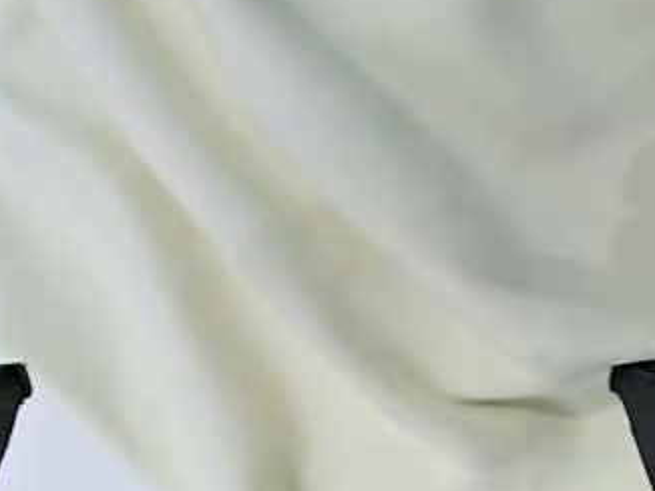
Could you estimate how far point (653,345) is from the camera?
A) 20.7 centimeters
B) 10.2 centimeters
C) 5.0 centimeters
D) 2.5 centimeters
B
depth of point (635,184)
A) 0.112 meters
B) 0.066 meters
A
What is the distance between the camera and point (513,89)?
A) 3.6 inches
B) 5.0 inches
B
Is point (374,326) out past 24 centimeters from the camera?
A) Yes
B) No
B
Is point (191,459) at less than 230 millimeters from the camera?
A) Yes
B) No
A
